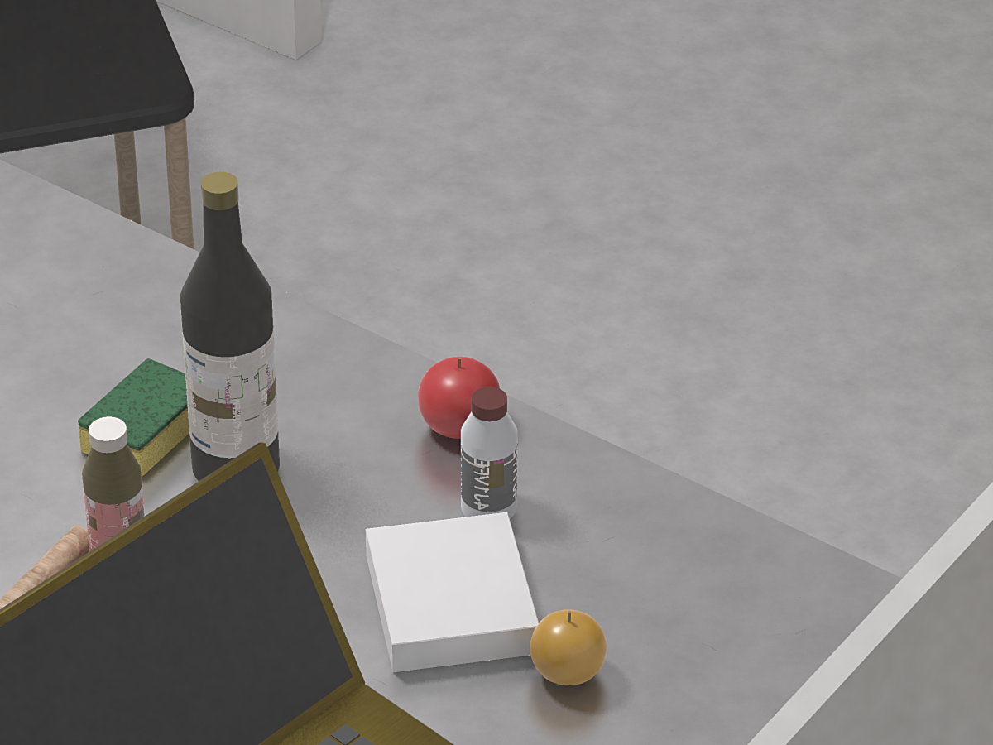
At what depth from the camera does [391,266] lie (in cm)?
461.4

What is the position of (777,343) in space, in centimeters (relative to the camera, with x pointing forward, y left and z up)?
(448.6, -37.9, 4.0)

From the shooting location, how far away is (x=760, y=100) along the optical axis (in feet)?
16.19

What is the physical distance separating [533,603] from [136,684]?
0.36 meters

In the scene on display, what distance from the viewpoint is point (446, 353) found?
4.46m

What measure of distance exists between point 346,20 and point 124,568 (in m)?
2.67

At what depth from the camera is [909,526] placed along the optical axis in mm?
4200

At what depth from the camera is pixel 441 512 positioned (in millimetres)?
2838

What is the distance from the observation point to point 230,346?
9.037 ft

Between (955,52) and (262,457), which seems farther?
(955,52)

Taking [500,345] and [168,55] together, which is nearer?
[168,55]

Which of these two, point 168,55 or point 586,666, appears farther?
point 168,55

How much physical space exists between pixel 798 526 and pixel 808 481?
0.294 ft

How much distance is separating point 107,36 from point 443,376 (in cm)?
148.6

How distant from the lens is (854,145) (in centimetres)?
484.6

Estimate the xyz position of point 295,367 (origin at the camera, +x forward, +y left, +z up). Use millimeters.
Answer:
(2989, 181, 4)

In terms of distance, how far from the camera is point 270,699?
2601 millimetres
